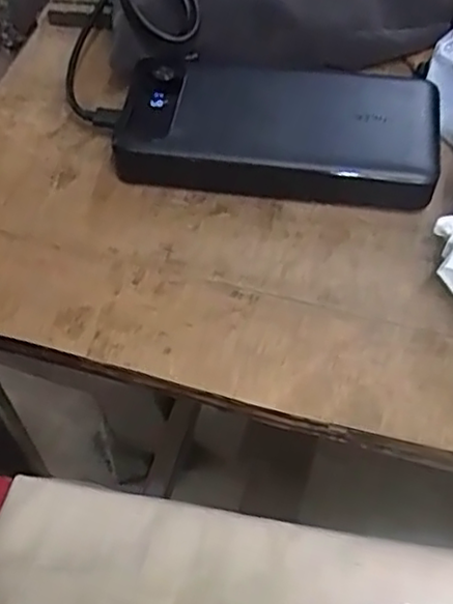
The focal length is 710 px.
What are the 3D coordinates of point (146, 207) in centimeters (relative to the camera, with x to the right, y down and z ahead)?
(-4.0, -4.7, 35.4)

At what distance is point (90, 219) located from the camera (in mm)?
350

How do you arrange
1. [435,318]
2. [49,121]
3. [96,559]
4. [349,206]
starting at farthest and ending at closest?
[49,121] > [349,206] > [435,318] > [96,559]

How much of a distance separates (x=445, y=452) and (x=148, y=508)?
12.5cm

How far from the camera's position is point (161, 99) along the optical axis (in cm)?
35.8

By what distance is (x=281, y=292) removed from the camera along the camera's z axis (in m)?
0.33

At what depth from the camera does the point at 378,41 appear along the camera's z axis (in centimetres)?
40.0

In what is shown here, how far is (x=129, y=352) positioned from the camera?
30.6 centimetres

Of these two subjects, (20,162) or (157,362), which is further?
(20,162)

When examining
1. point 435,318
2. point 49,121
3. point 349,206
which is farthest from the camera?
point 49,121

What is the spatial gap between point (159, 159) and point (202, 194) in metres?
0.03

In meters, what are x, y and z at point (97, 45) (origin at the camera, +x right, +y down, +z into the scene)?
(-0.079, -0.157, 0.434)

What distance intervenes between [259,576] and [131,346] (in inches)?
4.26

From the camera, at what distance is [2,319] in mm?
316

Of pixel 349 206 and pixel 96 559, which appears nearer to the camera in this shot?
pixel 96 559

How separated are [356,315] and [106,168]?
14.9cm

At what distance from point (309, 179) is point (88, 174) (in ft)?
0.37

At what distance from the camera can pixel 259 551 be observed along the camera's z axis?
291 mm

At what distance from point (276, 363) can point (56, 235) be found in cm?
12.5

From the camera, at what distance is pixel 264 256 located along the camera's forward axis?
13.30 inches

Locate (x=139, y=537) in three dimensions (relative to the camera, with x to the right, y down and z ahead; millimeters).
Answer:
(-36, 97, 292)

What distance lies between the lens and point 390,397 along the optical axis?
296mm

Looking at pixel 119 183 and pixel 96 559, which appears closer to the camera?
pixel 96 559
